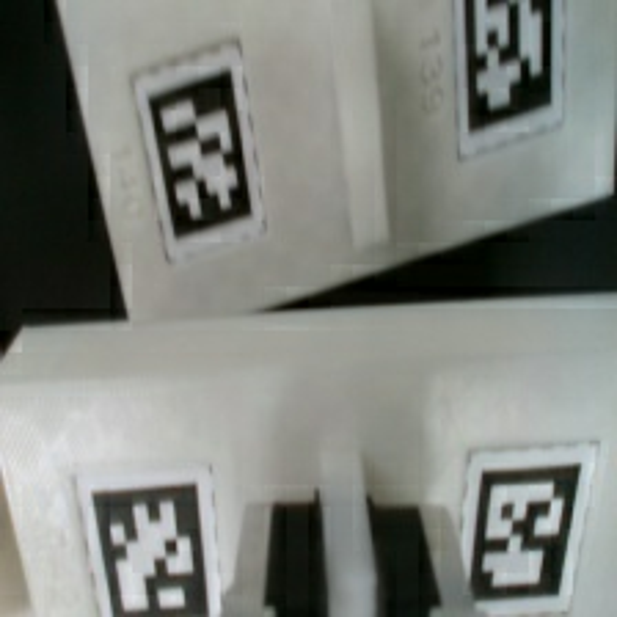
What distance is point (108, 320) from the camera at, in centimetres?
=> The depth of point (108, 320) is 12.7 centimetres.
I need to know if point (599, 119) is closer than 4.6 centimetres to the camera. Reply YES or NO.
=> NO
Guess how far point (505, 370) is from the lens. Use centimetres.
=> The camera sees point (505, 370) at a depth of 10.1 centimetres.
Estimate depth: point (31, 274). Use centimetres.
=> The z-distance from the camera to point (31, 274) is 12.3 centimetres.
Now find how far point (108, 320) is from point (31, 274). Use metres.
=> Between point (31, 274) and point (108, 320), the distance is 0.022 metres.
